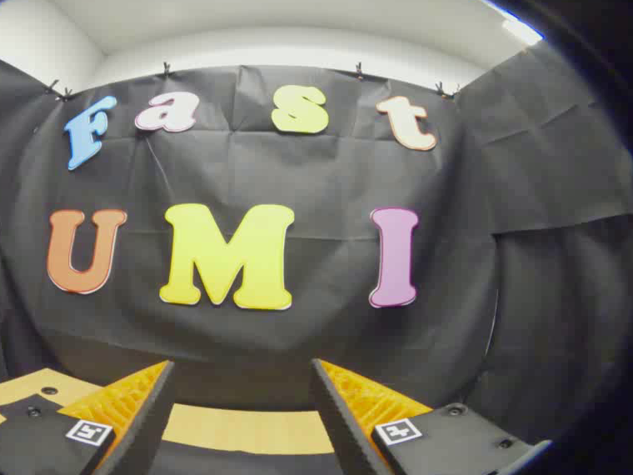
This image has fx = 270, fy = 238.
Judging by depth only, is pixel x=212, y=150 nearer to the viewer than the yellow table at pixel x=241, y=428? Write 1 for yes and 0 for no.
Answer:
0
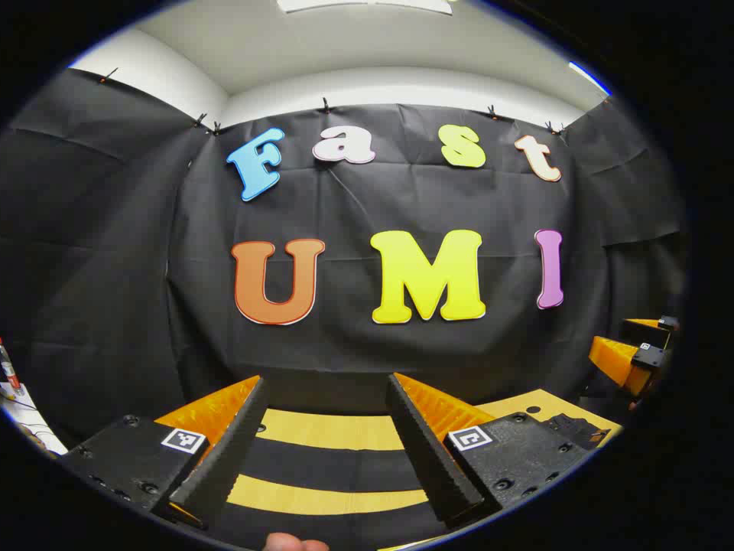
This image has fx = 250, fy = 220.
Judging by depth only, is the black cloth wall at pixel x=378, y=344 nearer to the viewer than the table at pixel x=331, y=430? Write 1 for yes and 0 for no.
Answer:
0
